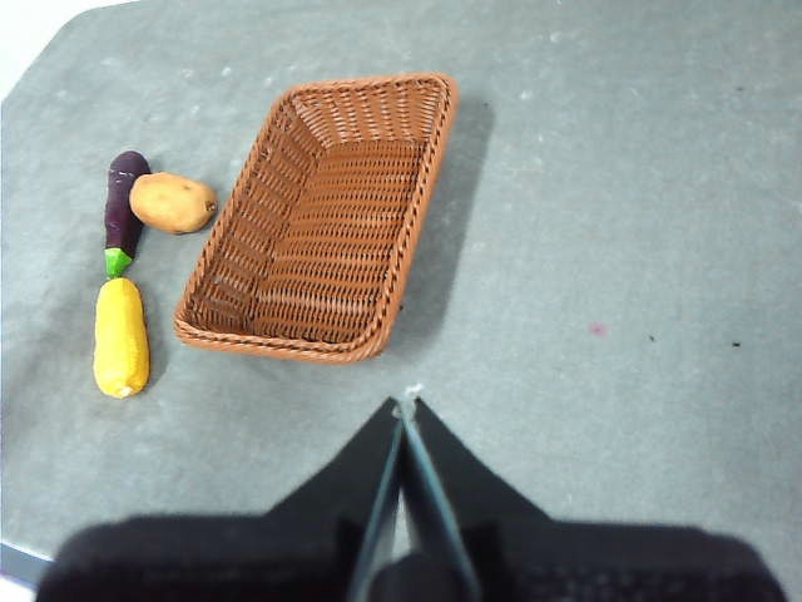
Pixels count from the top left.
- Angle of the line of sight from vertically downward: 34 degrees
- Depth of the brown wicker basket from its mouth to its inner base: 54 mm
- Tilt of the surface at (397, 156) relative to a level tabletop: 4 degrees
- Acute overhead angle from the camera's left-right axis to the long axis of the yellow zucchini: 77 degrees
